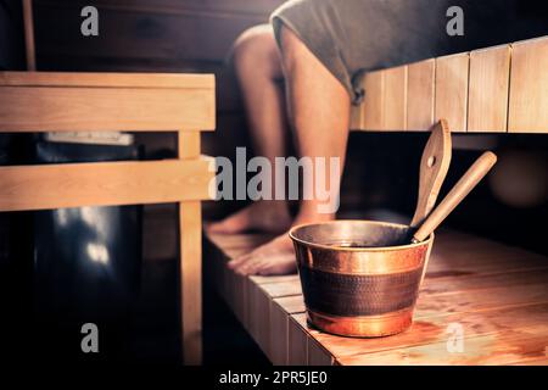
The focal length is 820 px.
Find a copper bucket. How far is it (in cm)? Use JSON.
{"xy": [359, 276], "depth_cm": 136.4}
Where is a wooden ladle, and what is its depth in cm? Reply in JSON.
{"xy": [432, 171], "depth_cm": 144.1}
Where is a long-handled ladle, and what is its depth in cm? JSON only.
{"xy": [456, 195], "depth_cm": 139.4}
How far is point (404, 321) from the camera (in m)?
1.431
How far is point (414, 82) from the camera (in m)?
1.763
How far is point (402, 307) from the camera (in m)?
1.413
